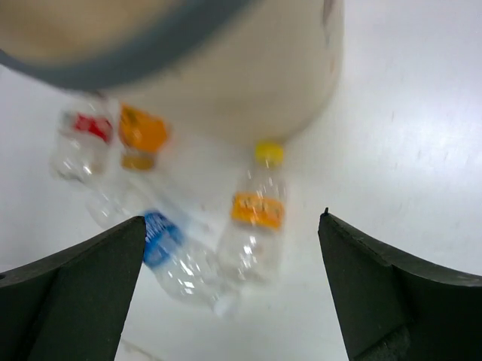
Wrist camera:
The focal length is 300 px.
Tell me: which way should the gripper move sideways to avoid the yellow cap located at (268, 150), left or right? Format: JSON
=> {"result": "left"}
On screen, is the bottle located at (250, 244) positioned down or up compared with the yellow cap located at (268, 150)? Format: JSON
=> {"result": "down"}
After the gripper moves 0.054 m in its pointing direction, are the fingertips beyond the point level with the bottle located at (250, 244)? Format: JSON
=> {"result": false}
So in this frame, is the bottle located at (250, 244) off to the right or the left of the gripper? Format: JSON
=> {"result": "right"}
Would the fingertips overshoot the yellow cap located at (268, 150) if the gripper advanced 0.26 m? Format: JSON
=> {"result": true}
